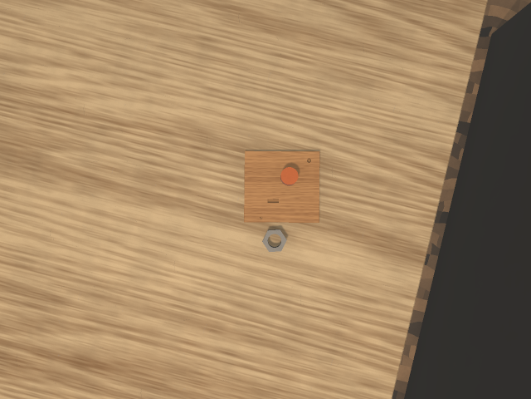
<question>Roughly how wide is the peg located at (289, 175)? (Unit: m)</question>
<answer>~0.026 meters</answer>
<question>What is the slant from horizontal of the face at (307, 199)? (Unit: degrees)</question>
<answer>~0 degrees</answer>
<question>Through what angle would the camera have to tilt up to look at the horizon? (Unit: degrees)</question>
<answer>~88 degrees</answer>
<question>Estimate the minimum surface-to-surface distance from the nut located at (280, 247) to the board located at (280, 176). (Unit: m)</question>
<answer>~0.011 meters</answer>
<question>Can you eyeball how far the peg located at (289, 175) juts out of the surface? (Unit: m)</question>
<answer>~0.024 meters</answer>
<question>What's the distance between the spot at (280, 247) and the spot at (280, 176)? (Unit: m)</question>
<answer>~0.107 meters</answer>
